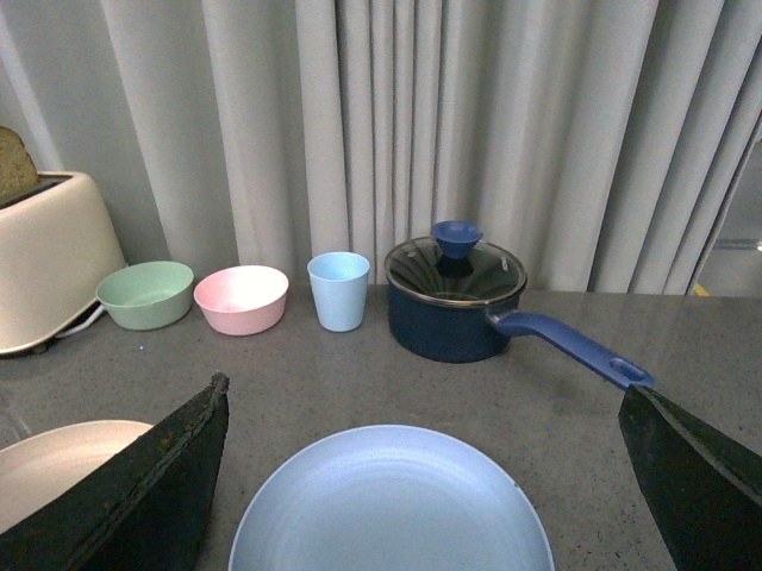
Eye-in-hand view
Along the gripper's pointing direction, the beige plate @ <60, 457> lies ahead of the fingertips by 20.1 cm.
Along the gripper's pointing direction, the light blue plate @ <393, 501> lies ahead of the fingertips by 17.5 cm.
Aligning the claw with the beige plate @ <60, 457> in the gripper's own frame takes 28.5 cm left and 25.7 cm down.
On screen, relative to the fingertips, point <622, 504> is lower.
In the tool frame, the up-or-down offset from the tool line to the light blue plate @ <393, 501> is 27.6 cm down.
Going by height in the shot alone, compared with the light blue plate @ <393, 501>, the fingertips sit higher.
